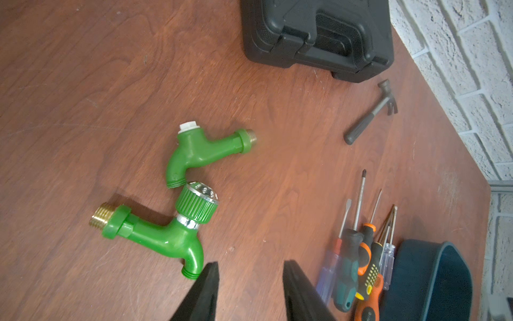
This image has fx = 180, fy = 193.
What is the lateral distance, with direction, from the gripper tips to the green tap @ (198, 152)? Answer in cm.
5.7 cm left.
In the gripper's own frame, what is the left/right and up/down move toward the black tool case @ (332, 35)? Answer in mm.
Move the gripper 109 mm right and 123 mm up.
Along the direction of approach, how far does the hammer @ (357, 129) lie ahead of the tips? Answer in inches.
It's 9.5 in.
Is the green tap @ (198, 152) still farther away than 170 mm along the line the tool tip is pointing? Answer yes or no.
no
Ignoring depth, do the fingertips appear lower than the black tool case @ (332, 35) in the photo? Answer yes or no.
Yes.
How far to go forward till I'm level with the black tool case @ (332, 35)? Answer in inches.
About 9.2 in.
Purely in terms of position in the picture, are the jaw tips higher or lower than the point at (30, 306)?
The jaw tips are higher in the picture.
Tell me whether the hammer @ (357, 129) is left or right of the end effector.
Confirmed: right.
